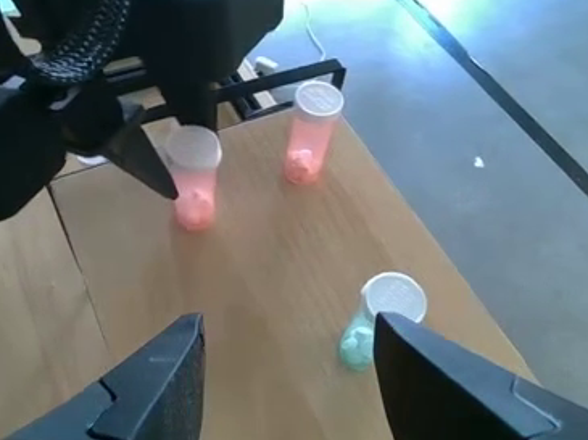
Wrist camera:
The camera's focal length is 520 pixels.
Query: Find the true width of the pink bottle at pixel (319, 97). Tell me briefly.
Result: Roughly 0.9 inches.
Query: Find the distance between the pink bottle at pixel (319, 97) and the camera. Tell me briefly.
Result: 11.3 inches from the camera.
